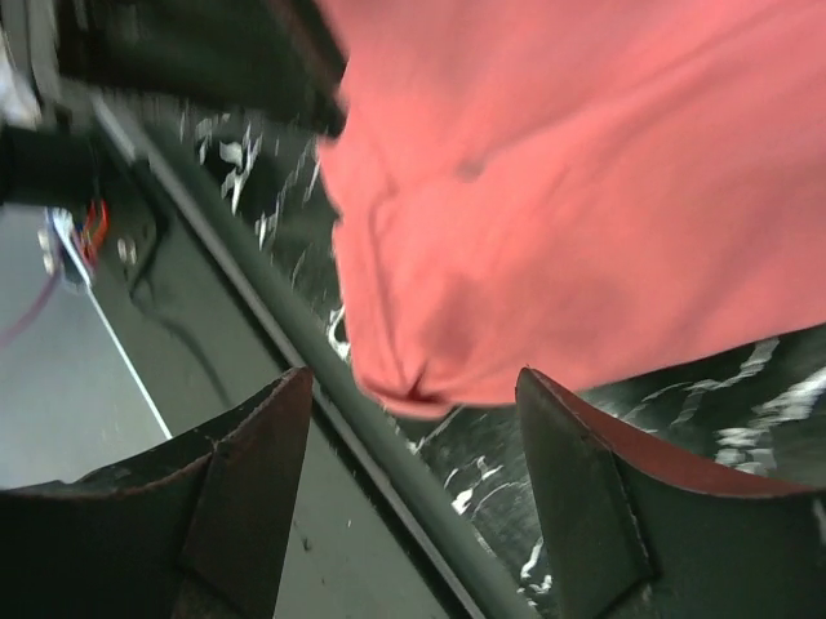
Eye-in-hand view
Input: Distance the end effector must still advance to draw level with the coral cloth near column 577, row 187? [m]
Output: 0.078
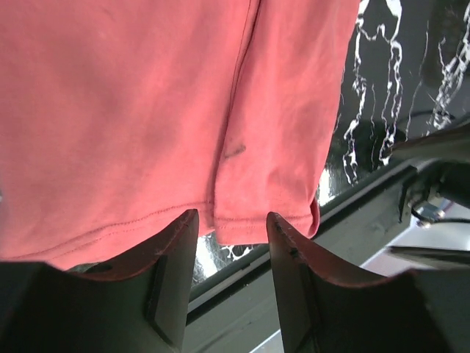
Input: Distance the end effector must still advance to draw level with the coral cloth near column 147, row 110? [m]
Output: 0.060
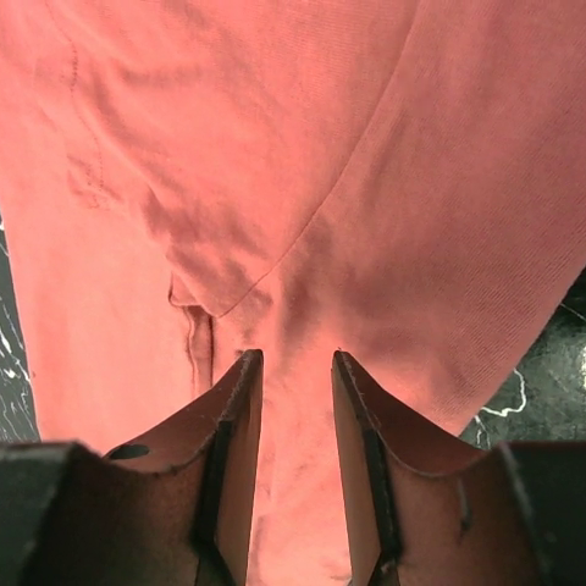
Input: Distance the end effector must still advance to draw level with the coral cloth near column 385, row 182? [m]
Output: 0.023
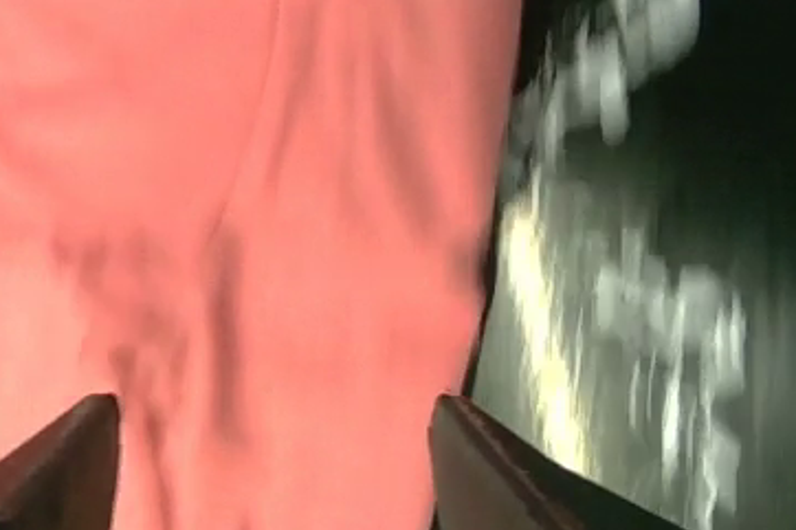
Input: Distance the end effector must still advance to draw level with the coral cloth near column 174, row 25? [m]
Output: 0.108
